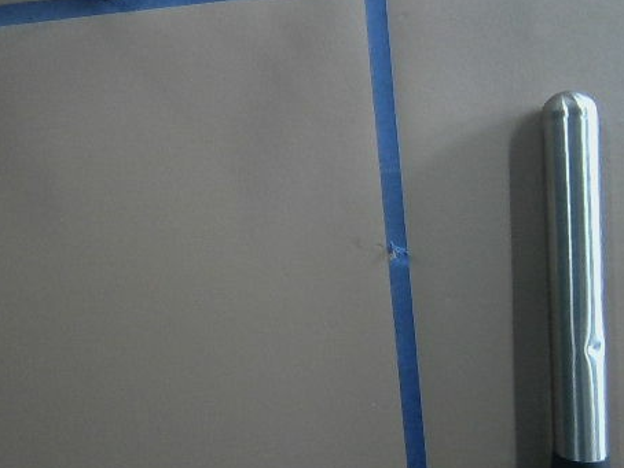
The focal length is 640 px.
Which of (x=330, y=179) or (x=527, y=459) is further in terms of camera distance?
(x=527, y=459)

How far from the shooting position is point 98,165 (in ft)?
1.00

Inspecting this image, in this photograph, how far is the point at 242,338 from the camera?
0.32 m

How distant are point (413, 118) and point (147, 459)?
217mm

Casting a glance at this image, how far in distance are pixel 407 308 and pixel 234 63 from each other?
147 millimetres

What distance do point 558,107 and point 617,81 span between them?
0.04m

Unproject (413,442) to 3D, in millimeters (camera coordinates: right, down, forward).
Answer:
(51, 106, 333)

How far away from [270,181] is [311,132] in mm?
31

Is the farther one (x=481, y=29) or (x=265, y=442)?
(x=265, y=442)

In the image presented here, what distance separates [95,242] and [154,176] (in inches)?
1.74

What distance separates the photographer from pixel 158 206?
1.014ft

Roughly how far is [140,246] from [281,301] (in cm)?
7.4

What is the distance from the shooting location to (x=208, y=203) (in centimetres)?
31.0

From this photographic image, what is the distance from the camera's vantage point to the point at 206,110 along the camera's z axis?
303 mm

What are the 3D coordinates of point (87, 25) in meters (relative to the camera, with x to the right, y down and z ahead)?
(-0.107, -0.099, 0.295)

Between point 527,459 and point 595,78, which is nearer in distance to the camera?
point 595,78

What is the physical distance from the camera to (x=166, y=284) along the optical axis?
315 mm

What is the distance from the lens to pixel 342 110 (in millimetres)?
306

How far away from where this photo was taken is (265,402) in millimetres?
326

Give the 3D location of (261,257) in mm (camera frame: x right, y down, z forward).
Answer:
(-25, 11, 315)

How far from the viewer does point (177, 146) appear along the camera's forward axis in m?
0.30
